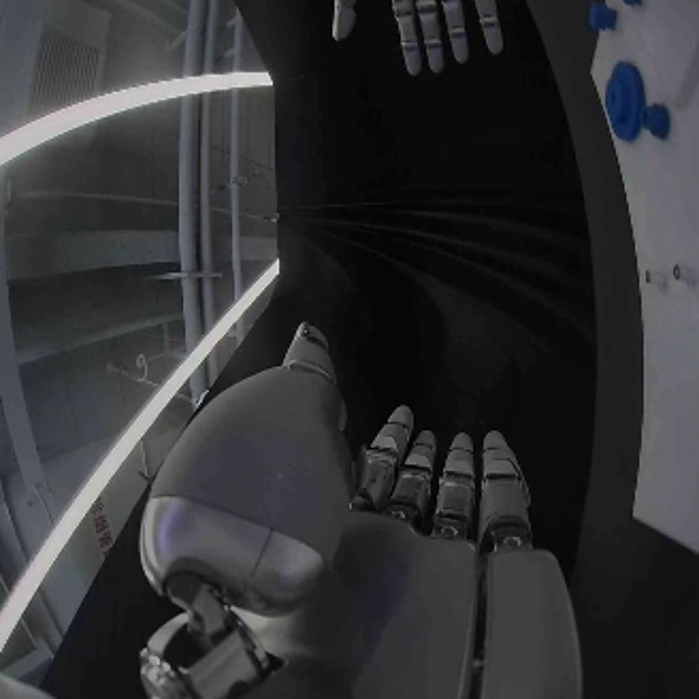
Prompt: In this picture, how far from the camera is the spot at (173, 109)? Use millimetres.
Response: 1818 mm

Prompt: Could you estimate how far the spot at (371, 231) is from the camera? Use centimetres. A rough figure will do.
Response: 107 cm

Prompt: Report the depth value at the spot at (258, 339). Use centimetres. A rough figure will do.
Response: 115 cm

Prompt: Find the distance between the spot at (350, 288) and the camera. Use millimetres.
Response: 1046 mm

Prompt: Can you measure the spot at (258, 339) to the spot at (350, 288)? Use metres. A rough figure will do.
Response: 0.41 m

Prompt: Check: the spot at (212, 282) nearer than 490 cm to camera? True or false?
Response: true

